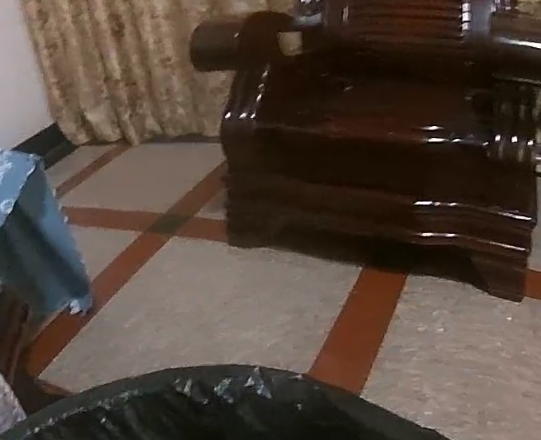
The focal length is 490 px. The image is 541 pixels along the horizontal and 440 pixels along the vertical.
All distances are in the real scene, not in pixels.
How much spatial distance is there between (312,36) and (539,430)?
1.302 metres

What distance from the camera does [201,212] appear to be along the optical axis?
160.6 centimetres

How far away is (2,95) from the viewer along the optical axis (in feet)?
7.168

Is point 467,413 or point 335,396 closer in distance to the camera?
point 335,396

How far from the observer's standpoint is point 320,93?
140.2cm

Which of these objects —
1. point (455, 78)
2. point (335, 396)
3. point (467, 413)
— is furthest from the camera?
point (455, 78)

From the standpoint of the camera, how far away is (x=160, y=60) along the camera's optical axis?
7.004 ft

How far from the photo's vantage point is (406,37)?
1.445 metres

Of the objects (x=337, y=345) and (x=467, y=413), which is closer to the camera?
(x=467, y=413)

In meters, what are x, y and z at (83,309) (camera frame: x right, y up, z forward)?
(-0.499, -0.227, 1.226)

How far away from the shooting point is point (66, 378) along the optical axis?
101.7 centimetres

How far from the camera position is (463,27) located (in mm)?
1354

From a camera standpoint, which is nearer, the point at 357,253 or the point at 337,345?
the point at 337,345

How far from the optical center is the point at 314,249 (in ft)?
4.360

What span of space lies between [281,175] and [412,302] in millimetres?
438

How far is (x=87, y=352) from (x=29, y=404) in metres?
0.682

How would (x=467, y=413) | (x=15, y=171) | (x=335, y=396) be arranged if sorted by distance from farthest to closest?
(x=15, y=171) > (x=467, y=413) > (x=335, y=396)

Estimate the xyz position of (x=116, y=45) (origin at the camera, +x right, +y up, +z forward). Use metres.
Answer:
(-0.692, 0.863, 2.162)

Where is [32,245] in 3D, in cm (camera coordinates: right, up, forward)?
(-57.1, -4.2, 108.9)

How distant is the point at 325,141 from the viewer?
1.116 meters

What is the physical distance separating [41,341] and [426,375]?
93.7 cm

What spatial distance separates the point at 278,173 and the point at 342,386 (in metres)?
0.549

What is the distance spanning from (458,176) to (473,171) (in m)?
0.037
